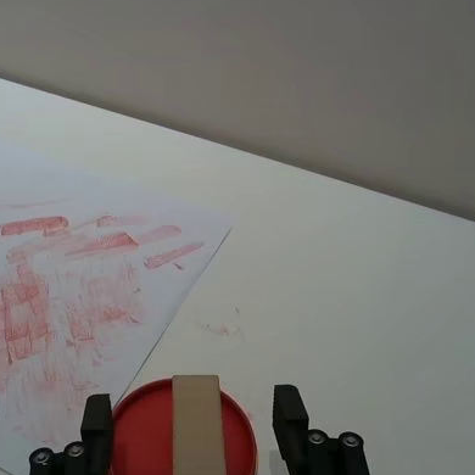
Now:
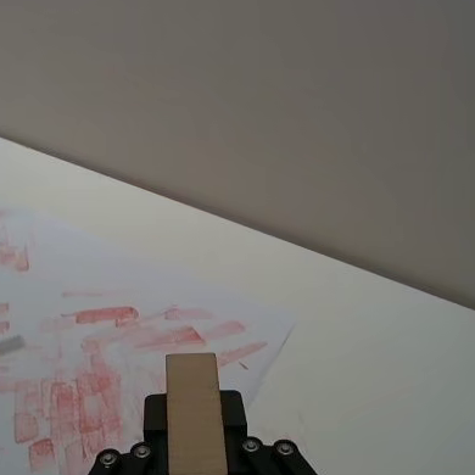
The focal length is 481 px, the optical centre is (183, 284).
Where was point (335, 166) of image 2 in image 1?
[272, 58]
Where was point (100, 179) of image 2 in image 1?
[27, 92]
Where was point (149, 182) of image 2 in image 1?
[80, 92]
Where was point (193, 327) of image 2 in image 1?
[126, 232]
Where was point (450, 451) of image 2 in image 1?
[384, 334]
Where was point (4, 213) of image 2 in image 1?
out of view
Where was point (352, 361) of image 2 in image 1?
[290, 256]
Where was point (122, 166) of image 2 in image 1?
[50, 76]
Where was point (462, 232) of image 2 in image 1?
[402, 122]
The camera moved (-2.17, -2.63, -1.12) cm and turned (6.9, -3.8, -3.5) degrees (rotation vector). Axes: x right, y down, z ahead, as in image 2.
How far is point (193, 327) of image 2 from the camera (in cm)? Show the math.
Match in image 1: (126, 232)
Lens distortion: small
Corrected for the turn = (126, 232) rotated by (-6.9, 3.8, 3.5) degrees = (160, 288)
Disparity in y = 288 - 327 = -39 px
Pixels from centre = 288 - 284 = 4 px
Depth = (focal length * move down - pixels from centre * move ahead) / disparity = (481 * (-2.63) - 4 * (-1.12)) / (-39) = (-1265.03 - (-4.48)) / (-39) = -1260.55 / (-39) = 32.3 cm
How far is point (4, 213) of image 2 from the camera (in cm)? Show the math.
Match in image 1: out of view, so can't triangulate
Estimated depth ~ 41.8 cm
